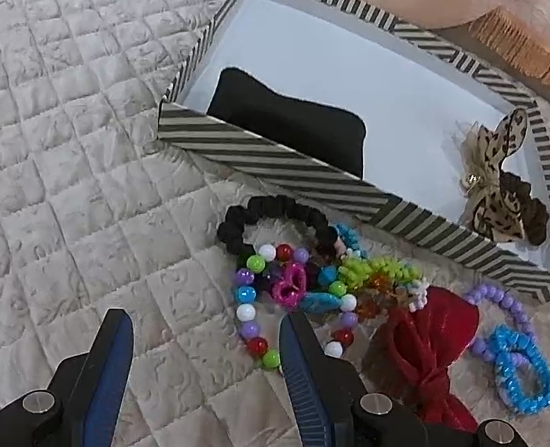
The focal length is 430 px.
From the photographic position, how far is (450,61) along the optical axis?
39.5 centimetres

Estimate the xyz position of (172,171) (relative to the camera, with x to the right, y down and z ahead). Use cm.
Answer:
(-6.2, -3.2, 25.6)

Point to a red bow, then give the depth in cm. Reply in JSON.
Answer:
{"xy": [423, 358], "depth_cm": 21.5}

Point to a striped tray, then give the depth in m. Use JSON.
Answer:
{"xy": [277, 164], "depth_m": 0.254}

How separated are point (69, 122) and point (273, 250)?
0.16m

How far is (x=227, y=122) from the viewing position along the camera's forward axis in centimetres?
23.7

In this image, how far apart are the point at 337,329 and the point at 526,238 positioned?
0.703 feet

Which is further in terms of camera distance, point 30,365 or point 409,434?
point 30,365

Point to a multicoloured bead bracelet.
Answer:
(277,294)

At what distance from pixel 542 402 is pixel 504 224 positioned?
0.13 m

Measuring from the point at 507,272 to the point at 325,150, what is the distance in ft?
0.53

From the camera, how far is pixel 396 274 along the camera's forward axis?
0.23m

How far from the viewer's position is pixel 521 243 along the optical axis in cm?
32.3

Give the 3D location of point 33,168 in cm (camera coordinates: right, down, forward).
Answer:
(-14.4, -3.4, 22.6)

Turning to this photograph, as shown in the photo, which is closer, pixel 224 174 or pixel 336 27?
pixel 224 174

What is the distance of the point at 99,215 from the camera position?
0.23 m

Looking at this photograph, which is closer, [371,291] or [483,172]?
[371,291]

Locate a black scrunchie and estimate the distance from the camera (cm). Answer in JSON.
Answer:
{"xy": [271, 209], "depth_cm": 24.8}

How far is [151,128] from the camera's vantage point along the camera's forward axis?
26.8cm

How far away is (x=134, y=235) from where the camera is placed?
8.88 inches

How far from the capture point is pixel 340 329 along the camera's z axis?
229 millimetres
